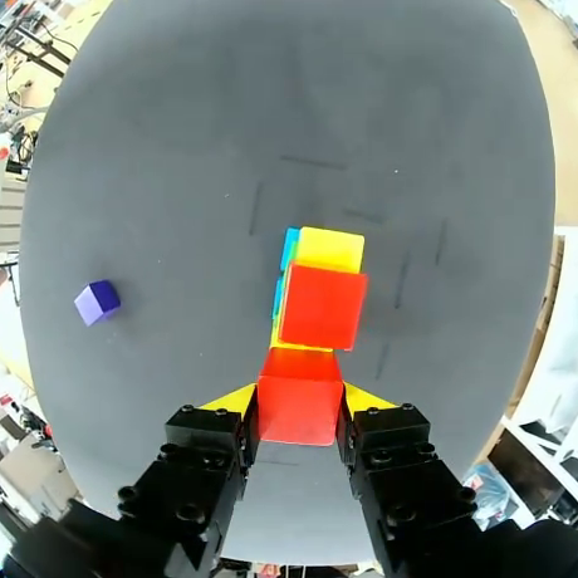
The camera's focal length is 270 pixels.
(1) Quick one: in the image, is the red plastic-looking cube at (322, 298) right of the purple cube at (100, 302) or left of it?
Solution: right
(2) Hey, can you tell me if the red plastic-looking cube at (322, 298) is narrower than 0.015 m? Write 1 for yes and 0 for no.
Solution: 0
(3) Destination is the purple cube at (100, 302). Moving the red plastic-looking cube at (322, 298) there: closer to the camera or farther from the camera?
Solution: farther
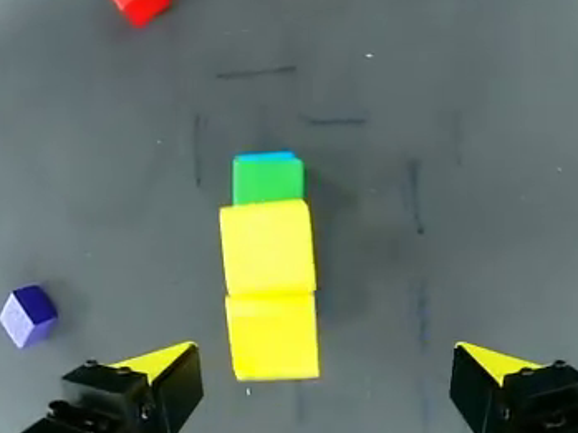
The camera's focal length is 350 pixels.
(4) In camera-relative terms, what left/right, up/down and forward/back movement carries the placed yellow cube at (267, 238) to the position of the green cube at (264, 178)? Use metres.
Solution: 0.008 to the left; 0.024 up; 0.030 forward
